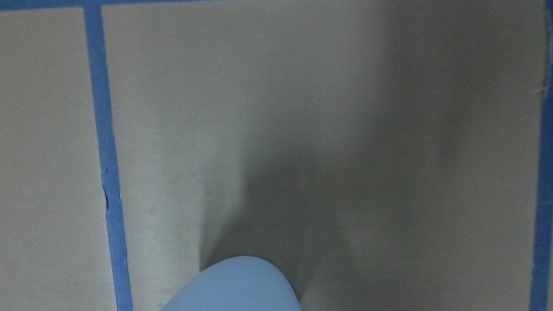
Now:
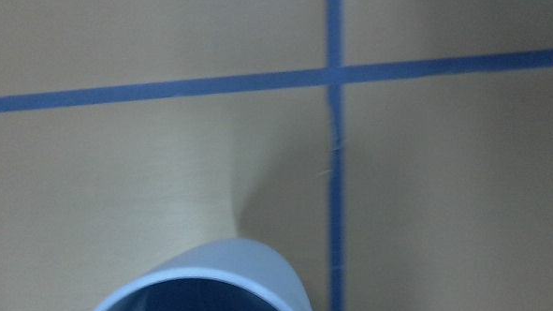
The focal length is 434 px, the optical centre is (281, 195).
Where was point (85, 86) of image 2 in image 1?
out of view
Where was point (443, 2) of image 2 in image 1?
out of view
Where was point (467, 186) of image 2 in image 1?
out of view
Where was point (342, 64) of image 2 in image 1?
out of view
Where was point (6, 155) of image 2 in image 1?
[119, 35]
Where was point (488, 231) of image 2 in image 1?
out of view
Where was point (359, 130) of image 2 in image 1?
out of view
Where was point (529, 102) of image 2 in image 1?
out of view
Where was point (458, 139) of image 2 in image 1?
out of view
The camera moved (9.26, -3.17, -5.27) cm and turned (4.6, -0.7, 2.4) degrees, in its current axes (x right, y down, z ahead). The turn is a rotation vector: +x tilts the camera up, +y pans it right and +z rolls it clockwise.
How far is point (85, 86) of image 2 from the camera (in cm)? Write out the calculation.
Same point in image 1: out of view, so can't triangulate
Depth by eye ~ 25.7 cm
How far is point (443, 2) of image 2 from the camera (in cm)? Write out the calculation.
Same point in image 1: out of view, so can't triangulate
Depth by eye ~ 23.6 cm
